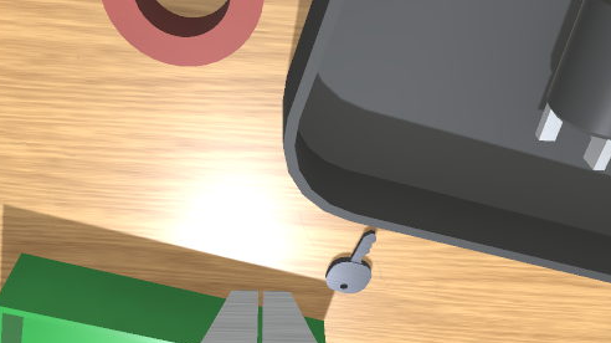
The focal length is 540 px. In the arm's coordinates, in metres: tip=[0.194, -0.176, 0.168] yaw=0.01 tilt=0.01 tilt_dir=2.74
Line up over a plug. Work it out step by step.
Plug: at (610, 68)
Going straight down, the gripper lands at: (270, 34)
Error right in the image ≈ 0.107 m
Error up in the image ≈ 0.005 m (as if seen from straight overhead; perspective puts the point's pixel below the landing spot)
Image right, in the arm's axes = (cos(yaw), sin(yaw)) = (cos(0.01), sin(0.01)) = (1.000, 0.010)
Image up, in the arm's axes = (-sin(yaw), cos(yaw)) = (-0.010, 1.000)
Move = error right × image right + error up × image up = 0.107 × (1.000, 0.010) + 0.005 × (-0.010, 1.000) = (0.107, 0.006) m
Target = tip + move = (0.194, -0.176) + (0.107, 0.006) = (0.301, -0.170) m
Length of the move = √(0.107² + 0.006²) = 0.107 m
Lined up before the move (within 0.02 m)? 0.107 ≥ 0.02, so no
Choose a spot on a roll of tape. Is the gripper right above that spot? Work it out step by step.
Roll of tape: at (144, 9)
Going straight down, the gripper lands at: (270, 34)
Error right in the image ≈ -0.043 m
Error up in the image ≈ 0.013 m
Image right, in the arm's axes = (cos(yaw), sin(yaw)) = (cos(0.01), sin(0.01)) = (1.000, 0.010)
Image up, in the arm's axes = (-sin(yaw), cos(yaw)) = (-0.010, 1.000)
Move = error right × image right + error up × image up = -0.043 × (1.000, 0.010) + 0.013 × (-0.010, 1.000) = (-0.043, 0.013) m
Target = tip + move = (0.194, -0.176) + (-0.043, 0.013) = (0.151, -0.163) m
Length of the move = √((-0.043)² + 0.013²) = 0.045 m
Lined up (within 0.02 m)? 0.045 ≥ 0.02, so no
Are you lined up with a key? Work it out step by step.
Key: at (352, 267)
Going straight down, the gripper lands at: (270, 34)
Error right in the image ≈ 0.043 m
Error up in the image ≈ -0.118 m
Image right, in the arm's axes = (cos(yaw), sin(yaw)) = (cos(0.01), sin(0.01)) = (1.000, 0.010)
Image up, in the arm's axes = (-sin(yaw), cos(yaw)) = (-0.010, 1.000)
Move = error right × image right + error up × image up = 0.043 × (1.000, 0.010) + (-0.118) × (-0.010, 1.000) = (0.044, -0.118) m
Target = tip + move = (0.194, -0.176) + (0.044, -0.118) = (0.238, -0.294) m
Length of the move = √(0.044² + (-0.118)²) = 0.126 m
Lined up (within 0.02 m)? 0.126 ≥ 0.02, so no
